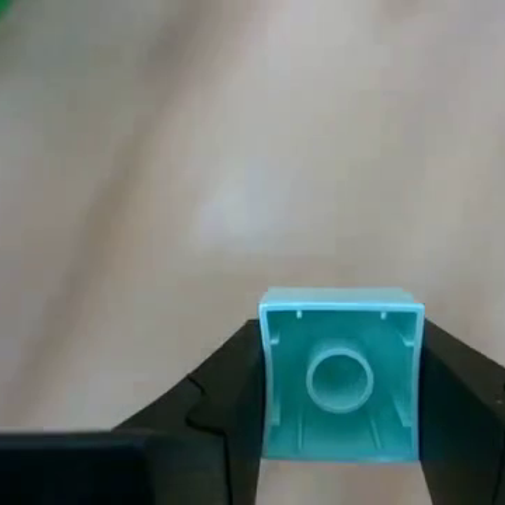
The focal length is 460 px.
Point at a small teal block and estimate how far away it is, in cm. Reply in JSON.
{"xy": [341, 334], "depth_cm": 8.7}
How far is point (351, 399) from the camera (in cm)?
8.6
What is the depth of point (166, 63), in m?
0.12
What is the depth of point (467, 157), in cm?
15.5
